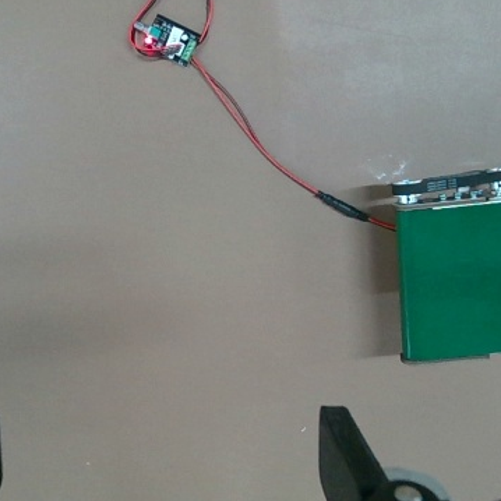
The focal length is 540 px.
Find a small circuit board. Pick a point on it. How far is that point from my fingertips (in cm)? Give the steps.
Where the fingertips would meet: at (163, 421), depth ~ 16.4 cm
Small circuit board: at (166, 35), depth ~ 53.7 cm
Ahead = object depth - fingertip depth = 53.7 - 16.4 = 37.3 cm
Right of the fingertips ~ -2.0 cm
Down from the fingertips ~ -24.3 cm
Straight-line distance = sqrt(ahead**2 + right**2 + down**2) = sqrt(37.3**2 + (-2.0)**2 + (-24.3)**2) = 44.6 cm
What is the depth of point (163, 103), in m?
0.558
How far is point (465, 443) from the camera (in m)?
0.607
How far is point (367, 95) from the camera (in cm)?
55.4
